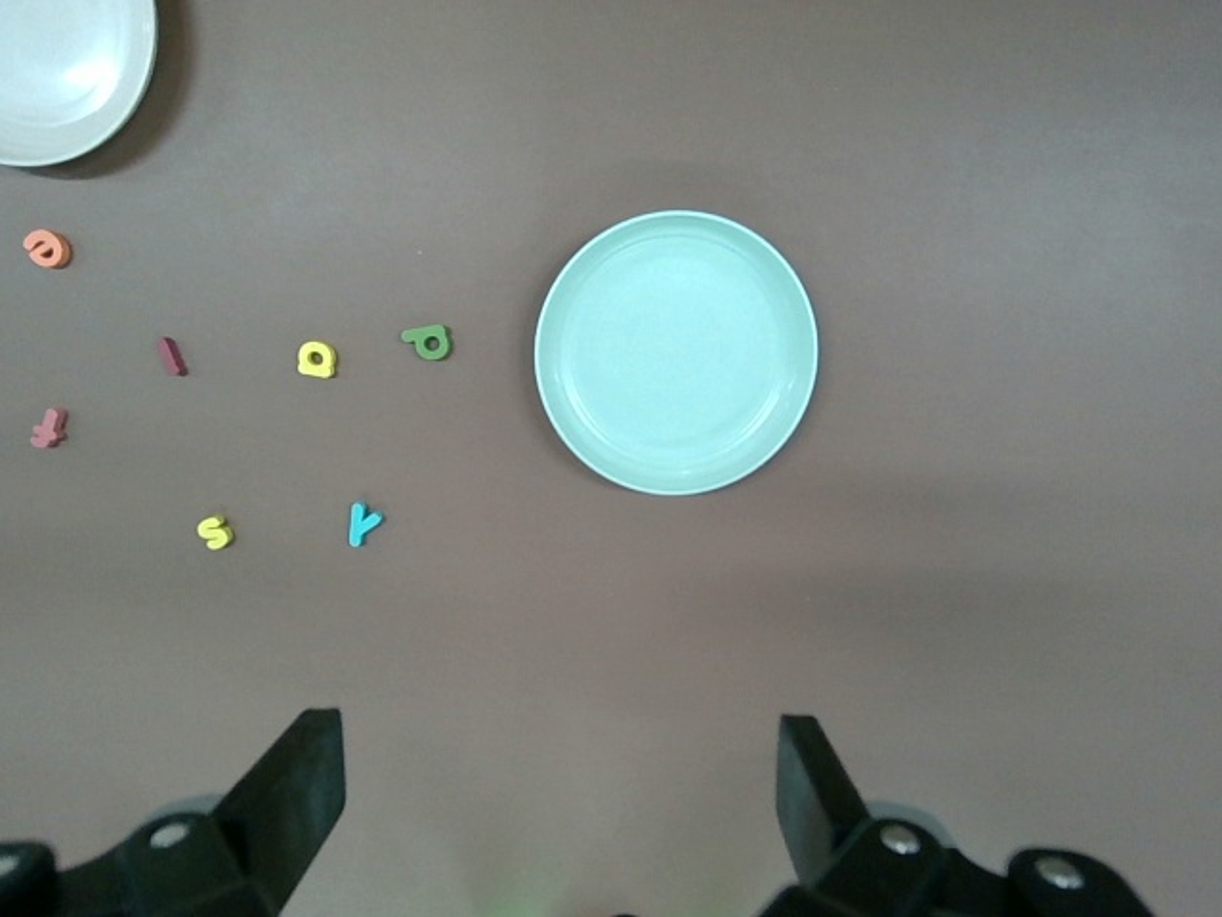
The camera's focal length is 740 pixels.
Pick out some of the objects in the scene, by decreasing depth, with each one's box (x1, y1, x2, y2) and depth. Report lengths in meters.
yellow letter: [197, 514, 235, 550], 0.571 m
blue letter: [349, 502, 384, 548], 0.570 m
pink letter: [31, 409, 67, 449], 0.556 m
yellow letter: [298, 342, 338, 378], 0.547 m
pink letter: [158, 336, 187, 376], 0.541 m
turquoise plate: [535, 212, 817, 495], 0.539 m
white plate: [0, 0, 157, 166], 0.503 m

